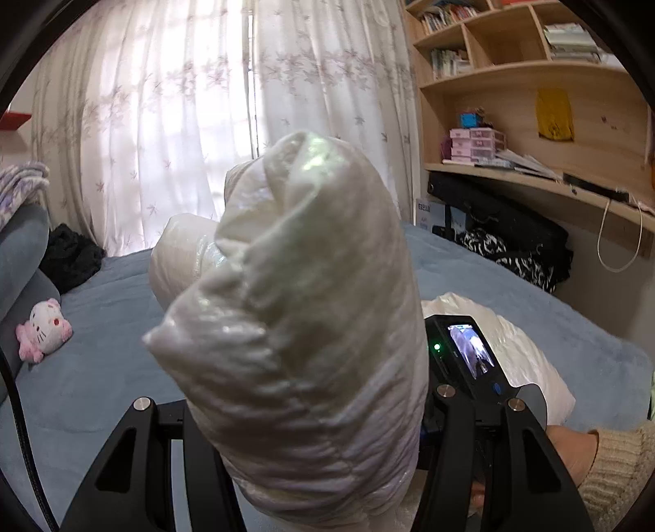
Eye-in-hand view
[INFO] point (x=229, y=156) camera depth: 42.7 inches
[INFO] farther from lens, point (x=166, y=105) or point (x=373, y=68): point (x=373, y=68)
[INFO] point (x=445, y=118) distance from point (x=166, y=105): 58.4 inches
